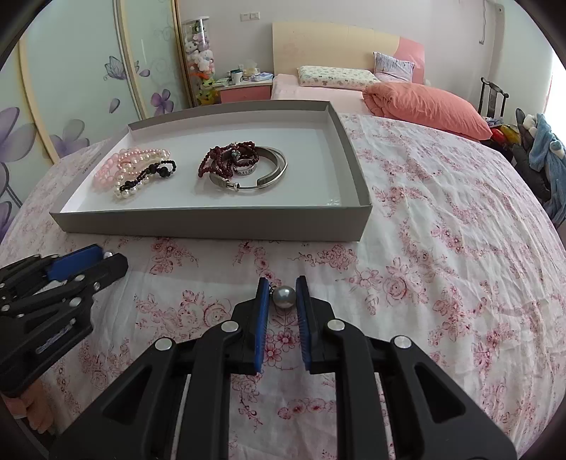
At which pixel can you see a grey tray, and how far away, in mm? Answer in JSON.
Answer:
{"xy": [212, 226], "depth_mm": 141}

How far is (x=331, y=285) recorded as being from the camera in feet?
0.430

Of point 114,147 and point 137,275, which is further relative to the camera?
point 114,147

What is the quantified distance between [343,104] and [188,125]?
117.5 centimetres

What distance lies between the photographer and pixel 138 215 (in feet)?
0.438

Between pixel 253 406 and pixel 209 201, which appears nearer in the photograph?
pixel 253 406

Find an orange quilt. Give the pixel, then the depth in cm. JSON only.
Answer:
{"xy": [425, 103], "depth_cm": 76.9}

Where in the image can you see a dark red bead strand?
(226, 159)

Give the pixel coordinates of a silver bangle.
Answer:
(270, 177)

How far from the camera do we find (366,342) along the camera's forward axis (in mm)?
66

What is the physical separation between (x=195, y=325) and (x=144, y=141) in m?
0.311

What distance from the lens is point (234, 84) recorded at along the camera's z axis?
154.6cm

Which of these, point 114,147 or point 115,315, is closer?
point 115,315

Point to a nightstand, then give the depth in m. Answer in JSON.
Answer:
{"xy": [244, 92], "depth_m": 1.575}

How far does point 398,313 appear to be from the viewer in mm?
115

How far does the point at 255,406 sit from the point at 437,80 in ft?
9.304

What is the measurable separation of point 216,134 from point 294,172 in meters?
0.140

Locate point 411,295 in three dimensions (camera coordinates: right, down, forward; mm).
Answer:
(85, 43, 122)

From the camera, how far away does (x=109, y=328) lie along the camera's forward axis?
10.8 cm

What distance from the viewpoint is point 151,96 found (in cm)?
122.4

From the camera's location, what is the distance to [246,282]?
0.134m

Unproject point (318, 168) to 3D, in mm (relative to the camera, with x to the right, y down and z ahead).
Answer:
(35, -60, 206)
